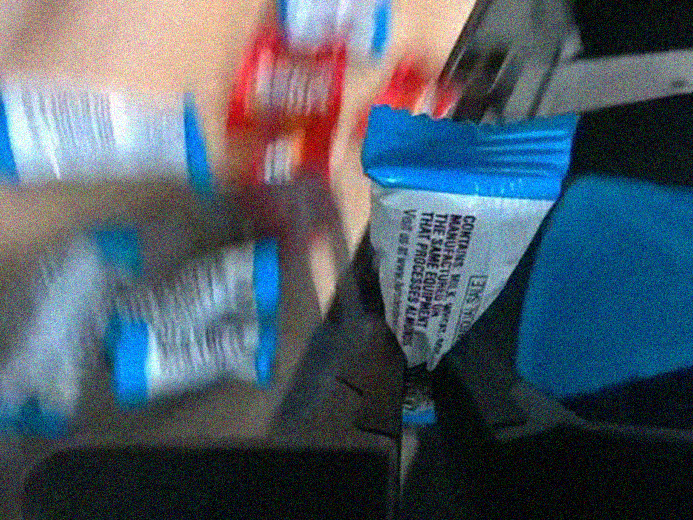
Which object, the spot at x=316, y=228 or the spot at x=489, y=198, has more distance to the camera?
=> the spot at x=316, y=228
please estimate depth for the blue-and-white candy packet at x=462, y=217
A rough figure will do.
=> 7 centimeters
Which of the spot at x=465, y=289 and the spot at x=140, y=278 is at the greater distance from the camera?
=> the spot at x=140, y=278
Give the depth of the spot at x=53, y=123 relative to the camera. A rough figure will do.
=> 19 centimeters
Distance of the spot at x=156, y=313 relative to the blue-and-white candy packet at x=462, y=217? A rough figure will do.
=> 20 centimeters
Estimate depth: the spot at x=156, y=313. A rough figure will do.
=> 24 centimeters
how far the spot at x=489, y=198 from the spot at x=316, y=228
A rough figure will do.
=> 25 centimeters
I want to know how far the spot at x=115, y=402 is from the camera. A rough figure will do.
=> 24 centimeters
